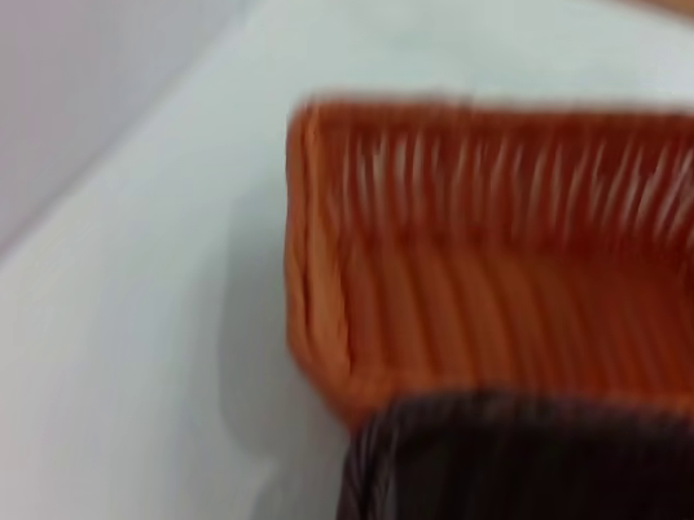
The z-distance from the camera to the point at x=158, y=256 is 53.1 centimeters.
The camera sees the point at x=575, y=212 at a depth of 56.8 centimeters.
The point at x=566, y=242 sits 57.4 centimeters from the camera.
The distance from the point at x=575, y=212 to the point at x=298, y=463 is 27.0 centimeters.
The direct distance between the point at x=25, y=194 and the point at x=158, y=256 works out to 9.4 centimeters.
